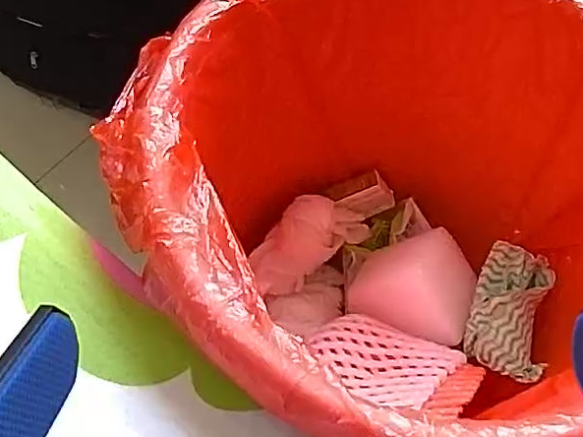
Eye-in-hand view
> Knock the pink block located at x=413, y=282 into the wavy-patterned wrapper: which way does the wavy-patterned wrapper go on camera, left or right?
right
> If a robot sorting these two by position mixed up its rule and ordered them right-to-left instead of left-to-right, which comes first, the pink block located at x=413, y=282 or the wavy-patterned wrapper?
the wavy-patterned wrapper
